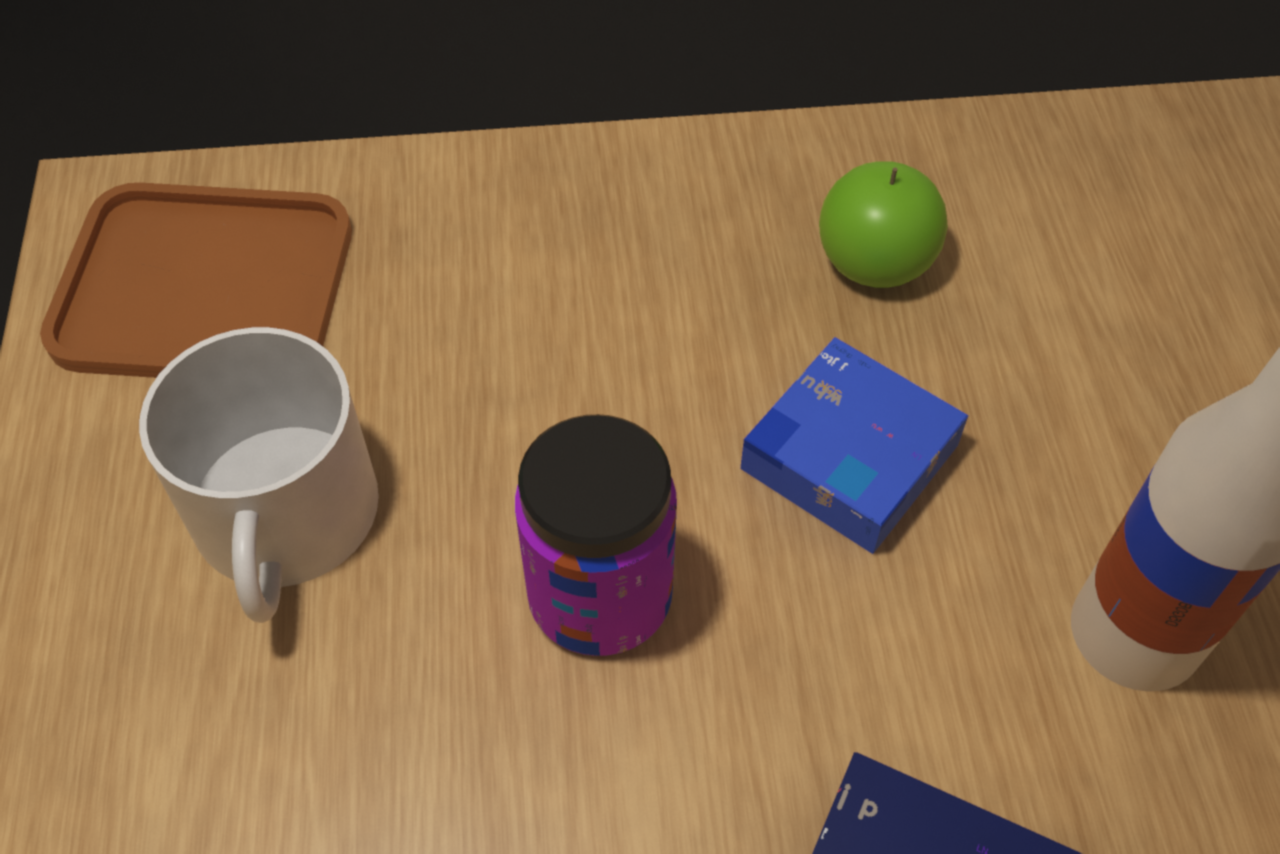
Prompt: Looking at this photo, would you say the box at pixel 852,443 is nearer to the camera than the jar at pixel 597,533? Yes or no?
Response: No.

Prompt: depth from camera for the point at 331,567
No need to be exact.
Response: 64 centimetres.

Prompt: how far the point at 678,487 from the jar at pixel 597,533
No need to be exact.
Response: 14 centimetres.

